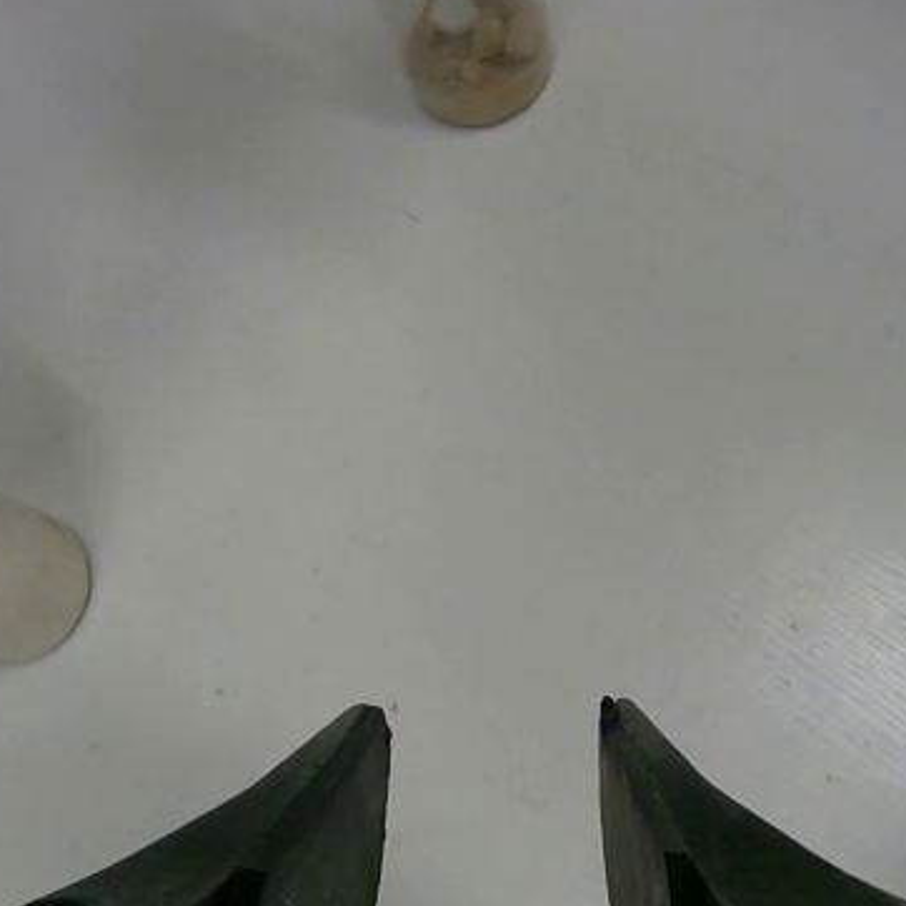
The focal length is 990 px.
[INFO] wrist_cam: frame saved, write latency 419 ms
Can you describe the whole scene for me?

The camera looks down on a whitish surface with a few small dark specks and a shiny patch toward the lower right. A round-bottomed brownish object holding lumpy tan pieces is cut off by the top edge, and a plain beige rounded object is cut off by the left edge. Two dark gripper fingers reach in from the bottom with nothing between them.

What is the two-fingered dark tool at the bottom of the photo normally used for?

Gripping and picking up objects

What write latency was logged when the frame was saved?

The logged write latency was 419 ms.

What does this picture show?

A pale, mostly empty surface is seen from above, with two rounded tan objects near the edges and a pair of dark gripper fingers at the bottom.

Gripper aimed at the brown jar at pixel 479,51, within 20 mm? Answer yes or no.

No

Is the brown jar at pixel 479,51 beyond where the jaws end up after a 200 mm advance along their pointing direction? Answer yes or no.

Yes

